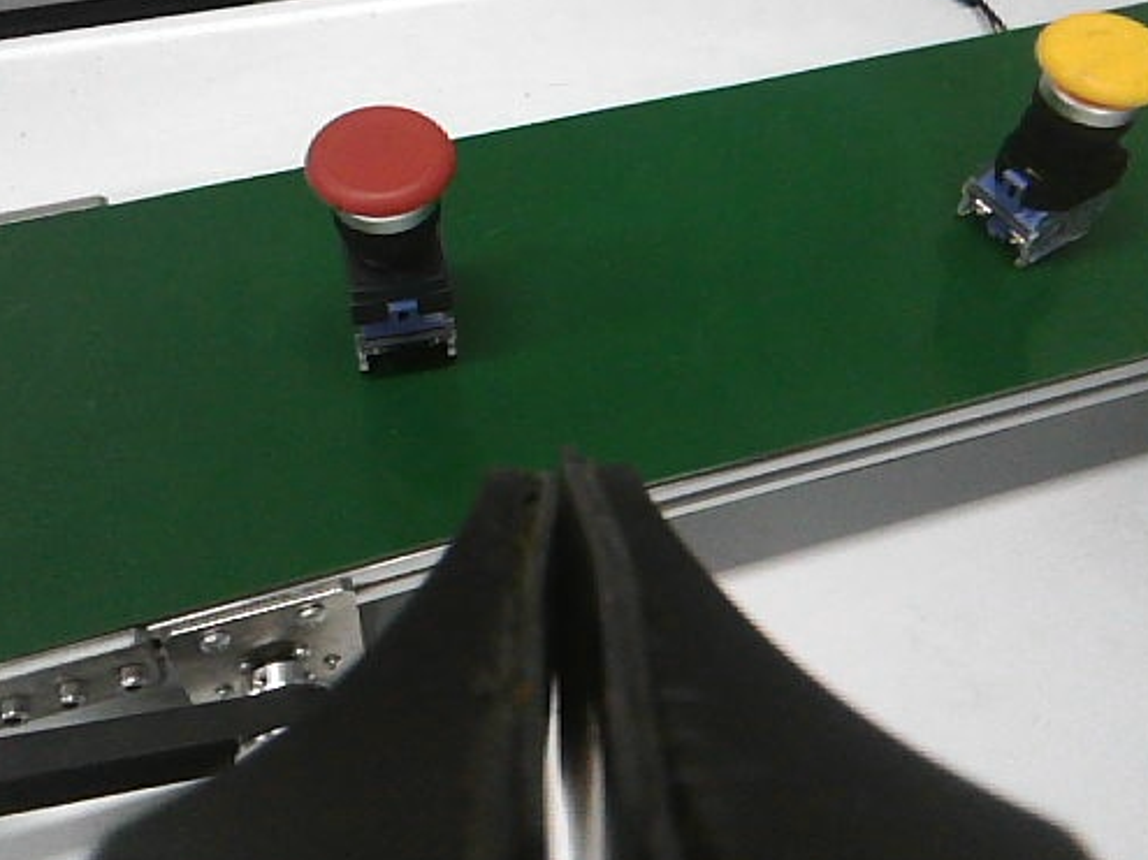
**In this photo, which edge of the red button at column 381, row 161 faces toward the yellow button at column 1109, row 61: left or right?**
Right.

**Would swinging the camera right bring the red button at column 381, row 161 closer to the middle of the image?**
No.

